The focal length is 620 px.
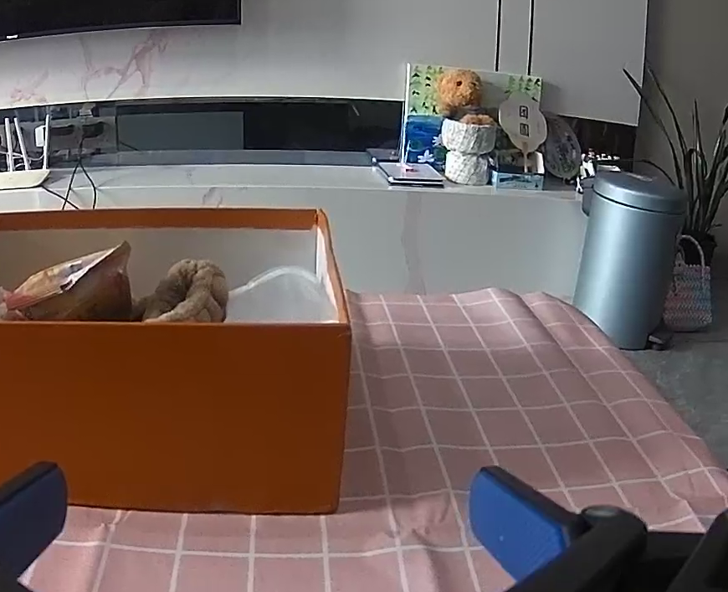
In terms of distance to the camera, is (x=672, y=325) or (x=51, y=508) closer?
(x=51, y=508)

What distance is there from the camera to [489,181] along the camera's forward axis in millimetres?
1630

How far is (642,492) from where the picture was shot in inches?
14.56

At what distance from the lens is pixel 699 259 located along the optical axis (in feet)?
5.278

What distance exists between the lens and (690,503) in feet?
1.175

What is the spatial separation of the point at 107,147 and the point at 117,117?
3.52 inches

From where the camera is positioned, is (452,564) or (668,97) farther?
(668,97)

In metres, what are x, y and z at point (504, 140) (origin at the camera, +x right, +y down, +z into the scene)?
(0.389, -0.419, 1.639)

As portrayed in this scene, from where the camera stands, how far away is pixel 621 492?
14.53 inches

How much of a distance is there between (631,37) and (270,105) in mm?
1105

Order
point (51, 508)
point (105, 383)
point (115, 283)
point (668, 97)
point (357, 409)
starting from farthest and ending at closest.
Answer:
point (668, 97) → point (357, 409) → point (115, 283) → point (105, 383) → point (51, 508)

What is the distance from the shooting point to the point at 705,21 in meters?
1.689

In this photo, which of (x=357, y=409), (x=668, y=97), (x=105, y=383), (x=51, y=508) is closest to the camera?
(x=51, y=508)

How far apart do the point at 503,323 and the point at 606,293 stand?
3.252 feet

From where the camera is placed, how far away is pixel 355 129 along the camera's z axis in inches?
66.63

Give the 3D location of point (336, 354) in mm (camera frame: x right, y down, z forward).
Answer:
(-13, 28, 297)

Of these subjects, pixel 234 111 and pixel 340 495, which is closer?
pixel 340 495

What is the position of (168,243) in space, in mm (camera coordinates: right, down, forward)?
(-152, -42, 474)

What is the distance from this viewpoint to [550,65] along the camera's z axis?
1.675m

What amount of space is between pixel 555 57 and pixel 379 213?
28.88 inches

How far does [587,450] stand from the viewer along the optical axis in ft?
1.348

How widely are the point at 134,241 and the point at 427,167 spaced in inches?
51.10

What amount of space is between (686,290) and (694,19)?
0.895 meters
